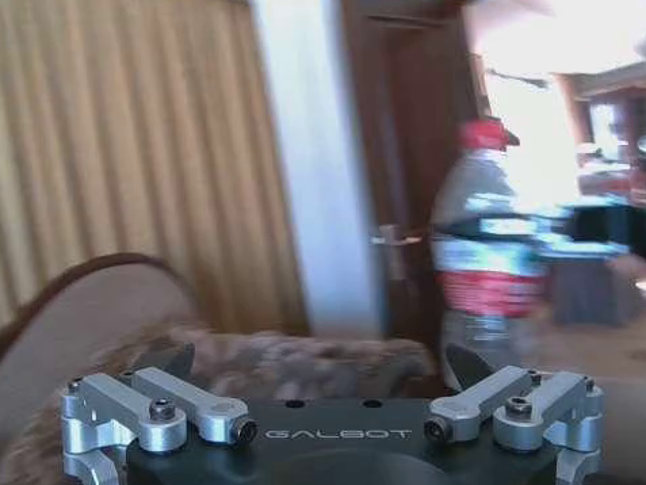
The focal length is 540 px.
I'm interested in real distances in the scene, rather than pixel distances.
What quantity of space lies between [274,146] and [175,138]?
25.48 inches

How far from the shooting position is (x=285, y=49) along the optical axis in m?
2.466

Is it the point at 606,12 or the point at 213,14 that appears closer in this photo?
the point at 606,12

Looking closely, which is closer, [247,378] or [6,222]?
[247,378]

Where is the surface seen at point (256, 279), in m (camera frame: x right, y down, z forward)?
(-0.370, 0.206, 2.954)

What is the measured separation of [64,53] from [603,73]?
2.411 meters

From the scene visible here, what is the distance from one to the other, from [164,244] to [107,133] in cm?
57.9

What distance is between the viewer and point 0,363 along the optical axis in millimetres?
1482

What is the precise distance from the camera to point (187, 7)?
2.770 metres

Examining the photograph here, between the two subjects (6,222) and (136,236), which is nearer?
(6,222)

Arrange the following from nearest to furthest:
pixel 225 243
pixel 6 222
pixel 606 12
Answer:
pixel 6 222, pixel 606 12, pixel 225 243

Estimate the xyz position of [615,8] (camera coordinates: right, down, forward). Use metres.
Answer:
(1.246, -0.998, 2.303)

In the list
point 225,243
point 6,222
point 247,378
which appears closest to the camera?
point 247,378

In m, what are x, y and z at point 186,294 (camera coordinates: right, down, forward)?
(-0.500, 0.190, 1.926)

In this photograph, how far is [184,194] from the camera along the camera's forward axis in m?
2.663

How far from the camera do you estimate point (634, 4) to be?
88.57 inches

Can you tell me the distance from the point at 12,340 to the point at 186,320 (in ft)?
1.659

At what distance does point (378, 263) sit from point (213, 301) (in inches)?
36.44

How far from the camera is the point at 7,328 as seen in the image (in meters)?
1.525

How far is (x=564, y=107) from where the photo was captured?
2.671 m

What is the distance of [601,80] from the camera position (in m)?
2.474

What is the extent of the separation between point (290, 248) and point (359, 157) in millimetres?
950

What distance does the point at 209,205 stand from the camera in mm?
2759
